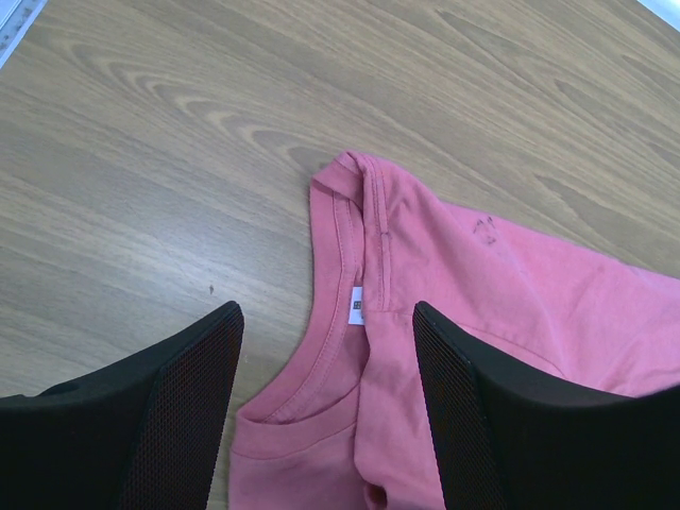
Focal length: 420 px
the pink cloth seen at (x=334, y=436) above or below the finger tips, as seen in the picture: below
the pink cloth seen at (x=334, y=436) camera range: 0.26 m
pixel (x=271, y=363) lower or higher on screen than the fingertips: lower
